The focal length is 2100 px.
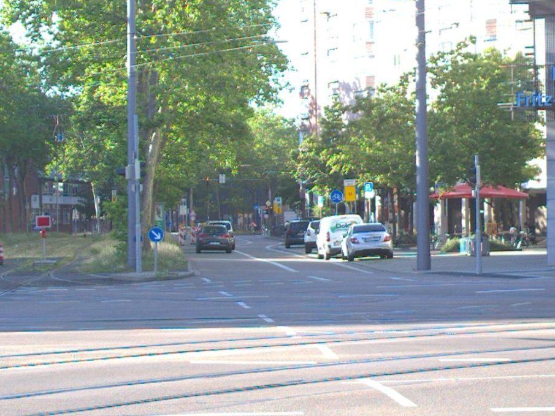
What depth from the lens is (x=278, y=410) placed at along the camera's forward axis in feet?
56.4

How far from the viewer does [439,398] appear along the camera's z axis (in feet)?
59.8

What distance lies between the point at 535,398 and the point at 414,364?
4.72 metres

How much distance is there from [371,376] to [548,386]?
8.13 ft

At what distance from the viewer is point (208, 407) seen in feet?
58.5

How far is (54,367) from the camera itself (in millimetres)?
22723

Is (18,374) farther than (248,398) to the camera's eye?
Yes

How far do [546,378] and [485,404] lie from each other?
7.66 ft

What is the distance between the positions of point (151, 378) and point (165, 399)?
2.20 meters

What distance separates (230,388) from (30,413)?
297 centimetres

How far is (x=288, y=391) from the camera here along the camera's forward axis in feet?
63.5

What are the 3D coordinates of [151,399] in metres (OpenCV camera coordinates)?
(-1.12, 1.70, 18.78)

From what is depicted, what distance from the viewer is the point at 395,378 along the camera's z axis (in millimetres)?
20787

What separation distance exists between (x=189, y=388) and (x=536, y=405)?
3883 millimetres

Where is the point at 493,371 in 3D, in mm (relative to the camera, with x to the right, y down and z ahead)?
(2213, 1665, 21441)

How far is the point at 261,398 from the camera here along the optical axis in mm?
18643

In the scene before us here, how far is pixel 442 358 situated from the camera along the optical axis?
23.8m

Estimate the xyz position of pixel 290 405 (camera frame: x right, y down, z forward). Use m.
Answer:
(0.11, 1.67, 17.88)

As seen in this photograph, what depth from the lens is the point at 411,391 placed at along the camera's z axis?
61.7ft

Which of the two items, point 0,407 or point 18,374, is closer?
point 0,407
